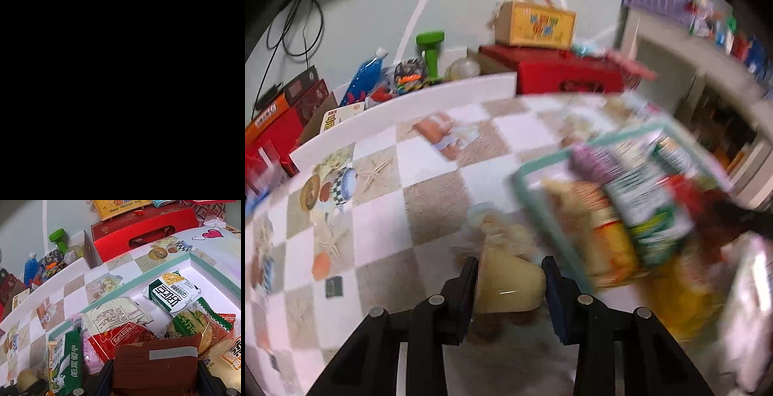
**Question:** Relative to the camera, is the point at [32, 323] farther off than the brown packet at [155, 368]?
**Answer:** Yes.

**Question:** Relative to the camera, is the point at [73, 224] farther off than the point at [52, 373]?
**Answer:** Yes.

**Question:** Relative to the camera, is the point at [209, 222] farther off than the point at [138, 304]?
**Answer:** Yes.

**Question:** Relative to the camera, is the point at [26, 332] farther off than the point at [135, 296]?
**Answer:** Yes.

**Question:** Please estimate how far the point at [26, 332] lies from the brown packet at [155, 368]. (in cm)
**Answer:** 36.8 cm.

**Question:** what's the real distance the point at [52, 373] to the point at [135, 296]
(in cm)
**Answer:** 17.0 cm.

